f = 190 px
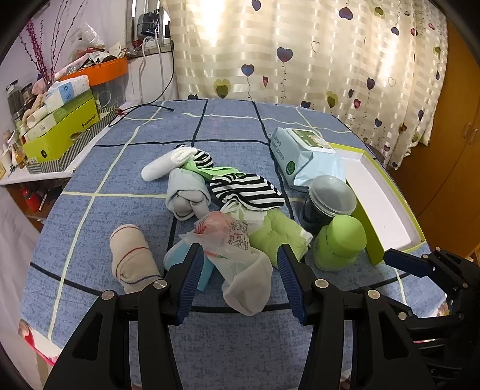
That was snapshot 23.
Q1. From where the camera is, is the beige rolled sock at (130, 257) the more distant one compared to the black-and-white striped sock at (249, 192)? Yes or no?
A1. no

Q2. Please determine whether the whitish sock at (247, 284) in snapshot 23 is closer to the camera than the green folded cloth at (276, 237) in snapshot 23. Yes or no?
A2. yes

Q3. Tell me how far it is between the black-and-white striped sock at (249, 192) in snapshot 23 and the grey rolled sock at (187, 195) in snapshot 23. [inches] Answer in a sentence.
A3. In the real scene, the black-and-white striped sock at (249, 192) in snapshot 23 and the grey rolled sock at (187, 195) in snapshot 23 are separated by 3.0 in, point to point.

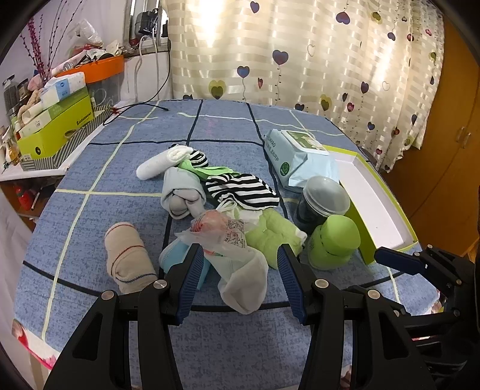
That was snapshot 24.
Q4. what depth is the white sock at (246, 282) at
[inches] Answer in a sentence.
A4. The depth of the white sock at (246, 282) is 5.9 in.

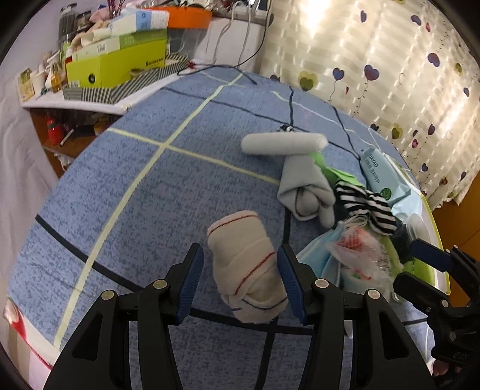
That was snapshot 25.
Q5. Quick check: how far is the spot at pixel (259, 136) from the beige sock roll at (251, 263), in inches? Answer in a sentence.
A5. The distance of the spot at pixel (259, 136) from the beige sock roll at (251, 263) is about 6.3 in.

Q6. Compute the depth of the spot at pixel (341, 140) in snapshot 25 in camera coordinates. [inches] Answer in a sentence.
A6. Relative to the camera, the spot at pixel (341, 140) in snapshot 25 sits at a depth of 13.9 in.

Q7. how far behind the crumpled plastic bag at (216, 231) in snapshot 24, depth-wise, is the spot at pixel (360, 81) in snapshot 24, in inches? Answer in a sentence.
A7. The spot at pixel (360, 81) in snapshot 24 sits deeper in the scene than the crumpled plastic bag at (216, 231) in snapshot 24, by 16.9 in.

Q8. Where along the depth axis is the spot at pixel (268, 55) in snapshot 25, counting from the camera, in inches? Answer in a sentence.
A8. From the lens, the spot at pixel (268, 55) in snapshot 25 is about 17.4 in away.

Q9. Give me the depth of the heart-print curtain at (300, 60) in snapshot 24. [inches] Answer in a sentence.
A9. The camera's distance to the heart-print curtain at (300, 60) in snapshot 24 comes out to 20.7 in.

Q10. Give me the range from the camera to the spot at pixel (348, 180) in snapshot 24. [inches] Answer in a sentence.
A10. The spot at pixel (348, 180) in snapshot 24 appears at a camera distance of 14.3 in.

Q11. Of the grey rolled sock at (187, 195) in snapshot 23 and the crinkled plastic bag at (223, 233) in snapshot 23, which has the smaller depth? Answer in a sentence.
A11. Comparing the grey rolled sock at (187, 195) in snapshot 23 with the crinkled plastic bag at (223, 233) in snapshot 23, the nearer to the camera is the crinkled plastic bag.

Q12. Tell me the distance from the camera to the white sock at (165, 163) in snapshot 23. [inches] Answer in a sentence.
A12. Judging by eye, the white sock at (165, 163) in snapshot 23 is 9.4 in from the camera.

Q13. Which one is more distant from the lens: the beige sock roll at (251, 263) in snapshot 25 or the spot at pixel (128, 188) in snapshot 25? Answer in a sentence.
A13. Comparing the beige sock roll at (251, 263) in snapshot 25 with the spot at pixel (128, 188) in snapshot 25, the object at greater depth is the spot at pixel (128, 188) in snapshot 25.

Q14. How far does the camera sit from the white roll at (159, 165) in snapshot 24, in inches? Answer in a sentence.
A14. The depth at the white roll at (159, 165) in snapshot 24 is 9.4 in.

